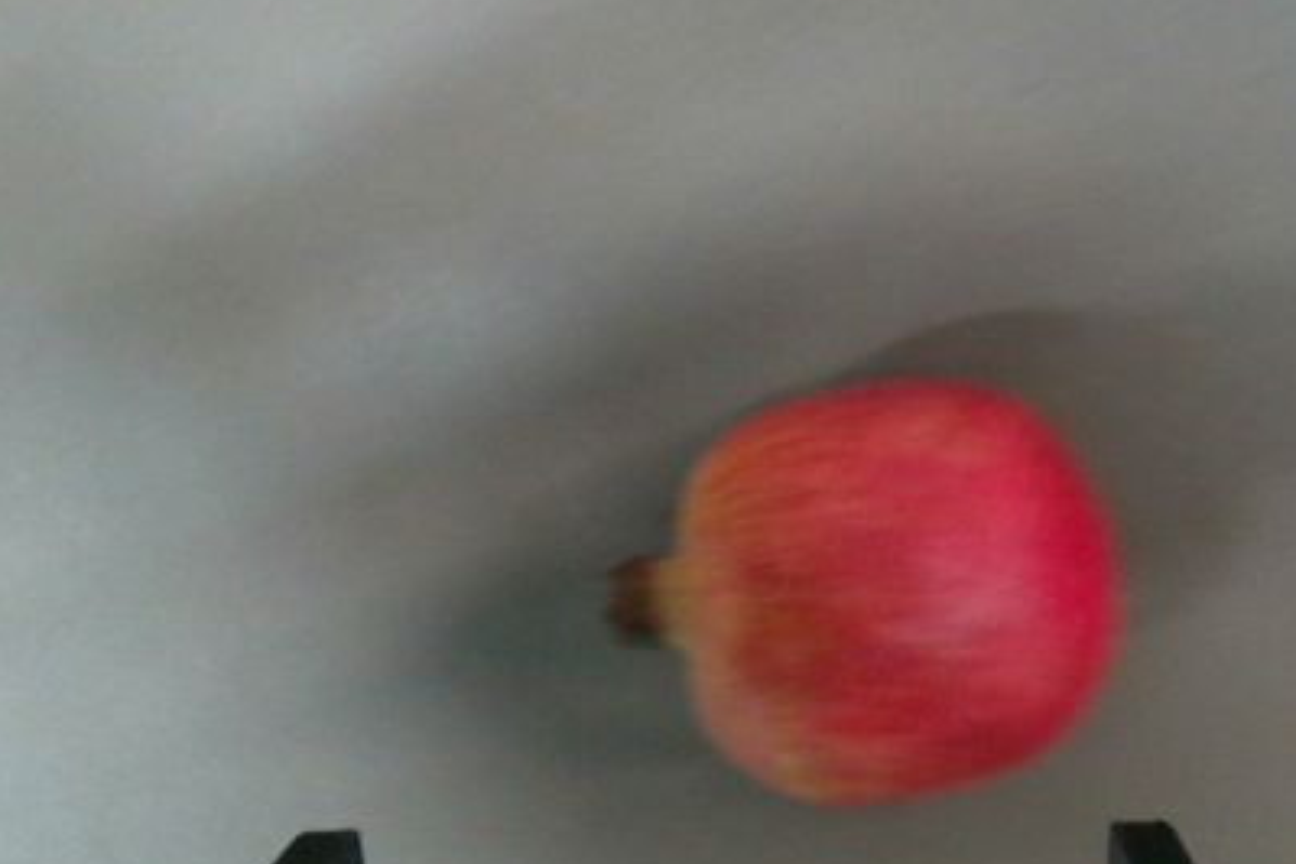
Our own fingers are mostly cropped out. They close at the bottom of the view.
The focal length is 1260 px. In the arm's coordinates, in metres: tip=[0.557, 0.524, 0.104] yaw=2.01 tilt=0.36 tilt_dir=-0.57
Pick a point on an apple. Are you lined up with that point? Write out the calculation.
Apple: at (898, 589)
Spot straight below the gripper: (817, 718)
Error right in the image ≈ 0.010 m
Error up in the image ≈ 0.019 m
Image right, in the arm's axes = (cos(yaw), sin(yaw)) = (cos(2.01), sin(2.01)) = (-0.425, 0.905)
Image up, in the arm's axes = (-sin(yaw), cos(yaw)) = (-0.905, -0.425)
Move = error right × image right + error up × image up = 0.010 × (-0.425, 0.905) + 0.019 × (-0.905, -0.425) = (-0.021, 0.001) m
New position = tip + move = (0.557, 0.524) + (-0.021, 0.001) = (0.536, 0.525) m
Length of the move = √((-0.021)² + 0.001²) = 0.021 m
Lined up (within 0.02 m)? 0.021 ≥ 0.02, so no
